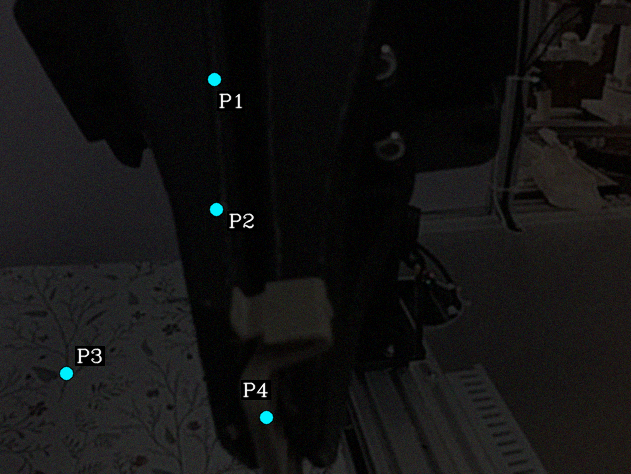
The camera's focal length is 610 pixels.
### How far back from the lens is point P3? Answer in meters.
About 0.527 m

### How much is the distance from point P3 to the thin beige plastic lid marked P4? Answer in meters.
About 0.524 m

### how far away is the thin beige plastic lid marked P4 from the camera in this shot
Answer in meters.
About 0.066 m

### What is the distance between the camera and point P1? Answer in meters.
About 0.083 m

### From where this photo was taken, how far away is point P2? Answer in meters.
About 0.078 m

